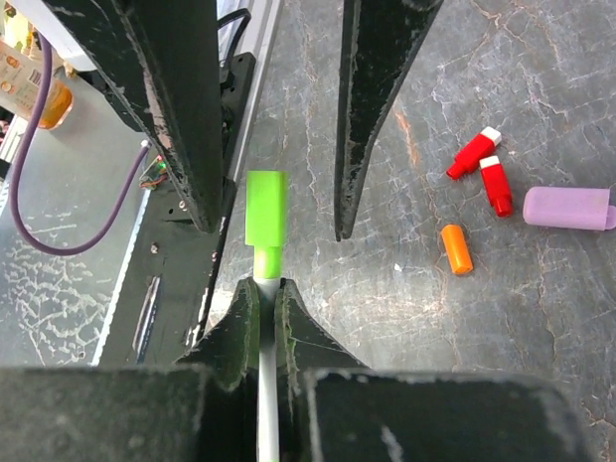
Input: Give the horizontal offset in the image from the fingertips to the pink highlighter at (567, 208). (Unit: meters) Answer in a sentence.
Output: The left/right gap between the gripper fingers and the pink highlighter at (567, 208) measures 0.164 meters right.
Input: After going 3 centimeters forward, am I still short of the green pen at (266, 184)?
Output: No.
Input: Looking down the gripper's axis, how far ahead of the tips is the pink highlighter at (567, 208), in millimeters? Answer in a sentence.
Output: Only counting the approach direction, the pink highlighter at (567, 208) is forward of the fingertip plane by 81 millimeters.
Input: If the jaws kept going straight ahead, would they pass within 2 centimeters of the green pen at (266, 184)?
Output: No.
